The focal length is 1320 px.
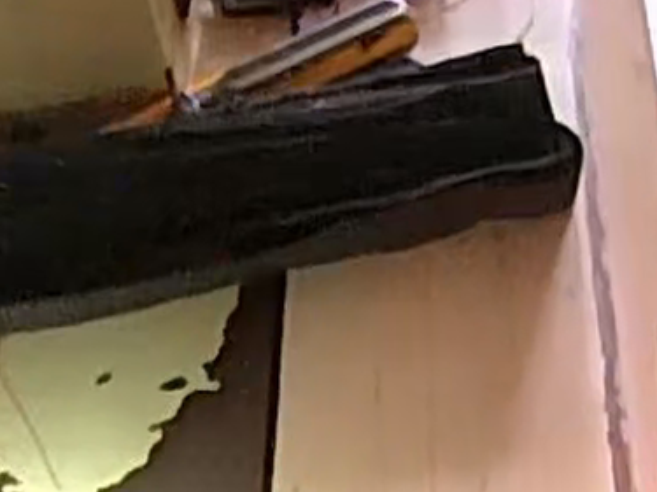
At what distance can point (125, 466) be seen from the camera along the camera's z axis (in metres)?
0.365

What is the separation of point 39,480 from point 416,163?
142 millimetres

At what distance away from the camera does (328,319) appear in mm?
386

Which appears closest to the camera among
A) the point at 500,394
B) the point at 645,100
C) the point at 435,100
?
the point at 500,394

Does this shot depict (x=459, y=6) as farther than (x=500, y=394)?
Yes

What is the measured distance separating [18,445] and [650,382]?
0.182 metres

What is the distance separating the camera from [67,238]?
0.388m

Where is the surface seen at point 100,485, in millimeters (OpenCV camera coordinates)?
(-63, 66, 361)

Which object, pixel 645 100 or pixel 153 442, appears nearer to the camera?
pixel 153 442

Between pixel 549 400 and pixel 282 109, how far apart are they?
4.83 inches

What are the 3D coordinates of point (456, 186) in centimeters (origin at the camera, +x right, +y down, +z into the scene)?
(3.8, -1.8, 39.0)

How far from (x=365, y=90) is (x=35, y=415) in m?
0.142

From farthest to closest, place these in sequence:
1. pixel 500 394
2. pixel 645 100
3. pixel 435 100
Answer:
pixel 645 100, pixel 435 100, pixel 500 394

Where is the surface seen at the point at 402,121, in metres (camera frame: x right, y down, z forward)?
(0.022, -0.038, 0.404)

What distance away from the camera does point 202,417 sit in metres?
0.376

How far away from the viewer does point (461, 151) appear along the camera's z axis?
15.52 inches

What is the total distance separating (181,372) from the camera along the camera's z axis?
0.383 m

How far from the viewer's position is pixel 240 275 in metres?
0.394

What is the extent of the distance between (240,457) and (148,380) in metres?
0.037

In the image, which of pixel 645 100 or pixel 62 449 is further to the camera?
pixel 645 100

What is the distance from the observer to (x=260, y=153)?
1.314ft

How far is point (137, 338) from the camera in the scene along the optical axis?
1.277 ft

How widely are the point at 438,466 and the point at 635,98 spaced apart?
0.531 feet
